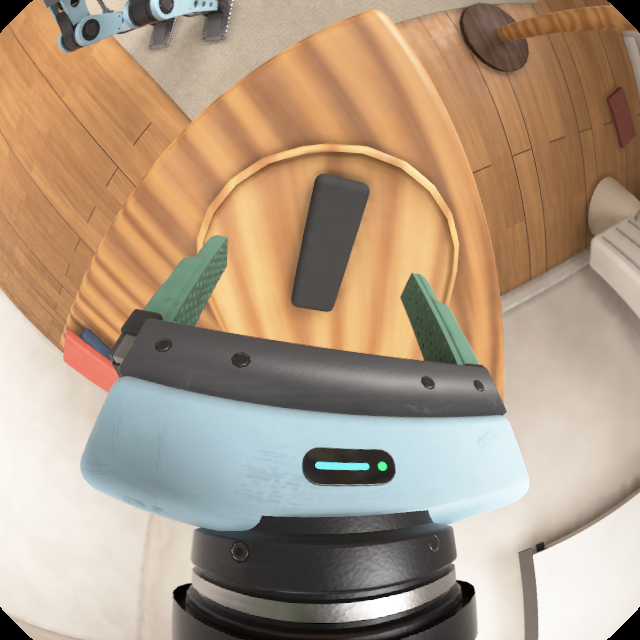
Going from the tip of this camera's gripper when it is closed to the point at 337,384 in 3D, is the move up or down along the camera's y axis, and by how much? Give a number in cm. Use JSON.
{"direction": "down", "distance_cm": 4.7}

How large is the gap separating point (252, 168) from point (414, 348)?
12.38 inches

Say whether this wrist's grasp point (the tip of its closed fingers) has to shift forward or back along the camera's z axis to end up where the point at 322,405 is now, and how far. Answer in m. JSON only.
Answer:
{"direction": "back", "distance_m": 0.094}

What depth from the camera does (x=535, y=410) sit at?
805 millimetres

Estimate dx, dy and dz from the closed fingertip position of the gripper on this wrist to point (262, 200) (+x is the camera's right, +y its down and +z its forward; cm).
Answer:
(-5.4, -8.1, 7.3)

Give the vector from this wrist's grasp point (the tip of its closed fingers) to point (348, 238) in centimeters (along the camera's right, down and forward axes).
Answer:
(2.6, -4.5, 8.3)

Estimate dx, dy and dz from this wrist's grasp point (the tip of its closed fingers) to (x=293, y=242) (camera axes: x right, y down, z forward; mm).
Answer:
(-27, -47, 104)

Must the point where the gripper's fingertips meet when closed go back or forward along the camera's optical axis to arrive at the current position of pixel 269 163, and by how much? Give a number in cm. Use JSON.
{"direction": "forward", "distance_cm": 4.4}

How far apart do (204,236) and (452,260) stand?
268 millimetres

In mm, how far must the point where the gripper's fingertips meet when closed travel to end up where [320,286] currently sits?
120

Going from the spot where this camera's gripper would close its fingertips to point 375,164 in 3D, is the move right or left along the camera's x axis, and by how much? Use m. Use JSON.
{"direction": "right", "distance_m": 0.050}

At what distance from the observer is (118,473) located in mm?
31

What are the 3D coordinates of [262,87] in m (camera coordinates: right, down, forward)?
(-0.049, -0.199, 0.155)

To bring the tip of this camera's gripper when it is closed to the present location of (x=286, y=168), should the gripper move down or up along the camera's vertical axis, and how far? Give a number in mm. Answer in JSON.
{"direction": "up", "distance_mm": 104}

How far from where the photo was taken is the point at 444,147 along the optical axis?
18.9 centimetres

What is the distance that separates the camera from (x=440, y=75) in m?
0.56

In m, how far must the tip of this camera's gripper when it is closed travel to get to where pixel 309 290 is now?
0.12

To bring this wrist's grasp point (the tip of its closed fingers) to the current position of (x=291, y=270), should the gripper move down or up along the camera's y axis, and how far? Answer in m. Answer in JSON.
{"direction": "up", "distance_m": 0.022}

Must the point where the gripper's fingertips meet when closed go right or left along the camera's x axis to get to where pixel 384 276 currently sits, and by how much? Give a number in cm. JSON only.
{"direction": "right", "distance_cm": 7.2}

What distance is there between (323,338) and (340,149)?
0.768 feet
